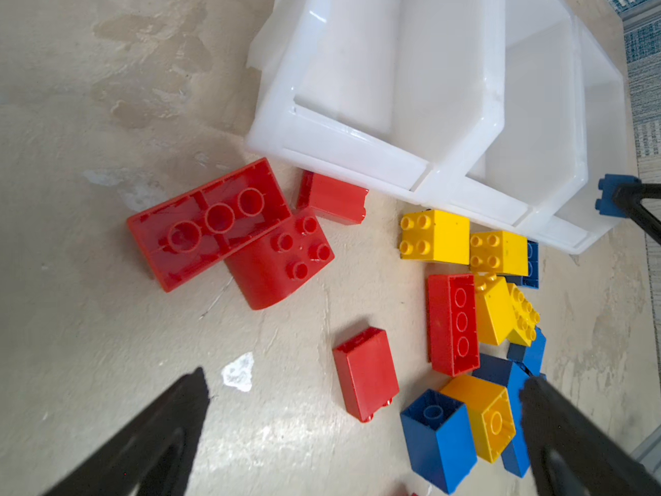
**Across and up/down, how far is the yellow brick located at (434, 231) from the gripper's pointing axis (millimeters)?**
It's 43 mm right and 28 mm down in the gripper's frame.

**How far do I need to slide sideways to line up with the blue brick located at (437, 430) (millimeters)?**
42 mm right, roughly.

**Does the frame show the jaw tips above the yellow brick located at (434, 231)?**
No.

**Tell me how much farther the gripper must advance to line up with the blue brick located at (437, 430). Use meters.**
About 0.064 m.

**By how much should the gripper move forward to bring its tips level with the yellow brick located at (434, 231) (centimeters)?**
Estimated 13.0 cm.

